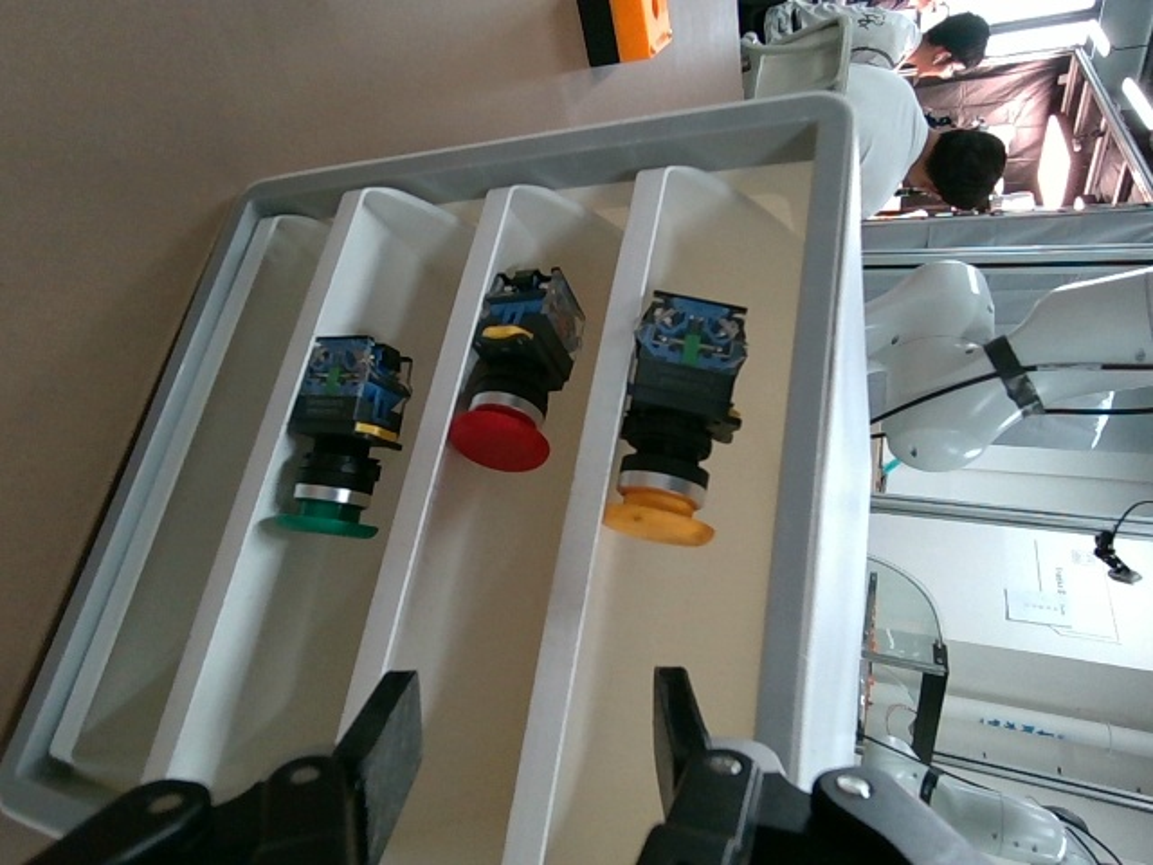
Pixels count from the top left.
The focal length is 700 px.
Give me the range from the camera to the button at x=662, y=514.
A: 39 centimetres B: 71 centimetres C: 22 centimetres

C: 22 centimetres

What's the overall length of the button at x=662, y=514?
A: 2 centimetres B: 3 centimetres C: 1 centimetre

B: 3 centimetres

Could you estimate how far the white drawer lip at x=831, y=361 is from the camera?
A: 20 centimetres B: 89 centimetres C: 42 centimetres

A: 20 centimetres

